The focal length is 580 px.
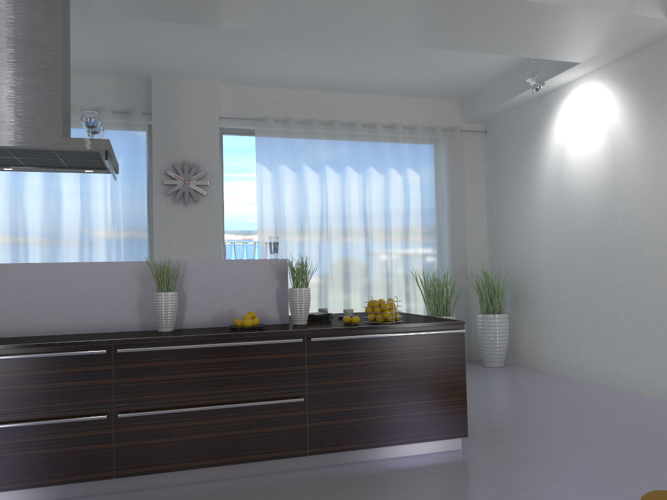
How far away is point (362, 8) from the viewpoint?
4397mm

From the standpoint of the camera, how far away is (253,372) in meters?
3.42

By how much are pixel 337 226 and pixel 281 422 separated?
3.97 m

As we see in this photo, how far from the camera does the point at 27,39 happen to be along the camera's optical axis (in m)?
3.65

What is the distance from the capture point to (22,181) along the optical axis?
6233 mm

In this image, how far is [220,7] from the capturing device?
4321mm

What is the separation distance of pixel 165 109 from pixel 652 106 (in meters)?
5.01

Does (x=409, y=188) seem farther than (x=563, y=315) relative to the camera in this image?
Yes

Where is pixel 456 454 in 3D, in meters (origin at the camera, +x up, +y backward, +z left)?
(-1.33, -3.74, -0.79)

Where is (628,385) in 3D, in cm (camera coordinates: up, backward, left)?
(-130, -552, -283)

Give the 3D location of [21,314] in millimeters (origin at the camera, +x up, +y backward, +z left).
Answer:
(-393, -3503, 1890)

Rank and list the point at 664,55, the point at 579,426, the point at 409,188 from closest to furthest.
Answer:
1. the point at 579,426
2. the point at 664,55
3. the point at 409,188

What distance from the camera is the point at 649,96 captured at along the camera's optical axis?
526cm

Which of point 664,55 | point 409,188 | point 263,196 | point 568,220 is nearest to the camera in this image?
point 664,55

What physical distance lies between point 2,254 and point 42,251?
1.25ft

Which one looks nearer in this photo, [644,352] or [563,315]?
[644,352]

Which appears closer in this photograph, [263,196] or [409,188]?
[263,196]

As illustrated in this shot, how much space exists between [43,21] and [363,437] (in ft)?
10.9

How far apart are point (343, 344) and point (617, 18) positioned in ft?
11.5

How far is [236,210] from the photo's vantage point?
278 inches

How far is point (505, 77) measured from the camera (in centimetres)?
690

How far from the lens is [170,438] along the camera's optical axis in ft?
10.7

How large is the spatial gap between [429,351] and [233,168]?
4141mm
